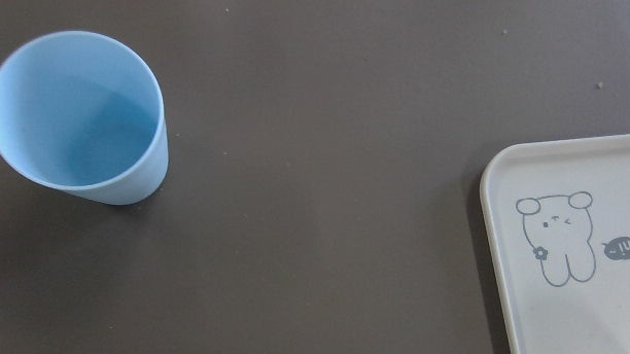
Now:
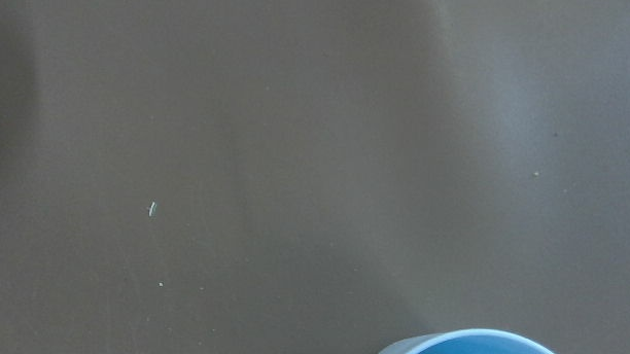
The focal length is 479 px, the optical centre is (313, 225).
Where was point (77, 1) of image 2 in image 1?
out of view
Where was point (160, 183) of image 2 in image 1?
out of view
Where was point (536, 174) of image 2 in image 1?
[227, 12]
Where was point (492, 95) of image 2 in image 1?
out of view
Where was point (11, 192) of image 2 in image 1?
out of view
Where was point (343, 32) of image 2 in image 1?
out of view
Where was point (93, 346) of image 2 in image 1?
out of view
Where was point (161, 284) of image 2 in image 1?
out of view
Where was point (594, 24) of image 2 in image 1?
out of view
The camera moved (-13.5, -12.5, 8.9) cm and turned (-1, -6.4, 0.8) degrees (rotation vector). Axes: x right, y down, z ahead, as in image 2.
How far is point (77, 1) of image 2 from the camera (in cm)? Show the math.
In image 1: out of view, so can't triangulate
Depth by eye ≈ 24.6 cm
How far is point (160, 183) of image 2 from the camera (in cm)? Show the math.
In image 1: out of view, so can't triangulate
Depth by eye ≈ 23.3 cm
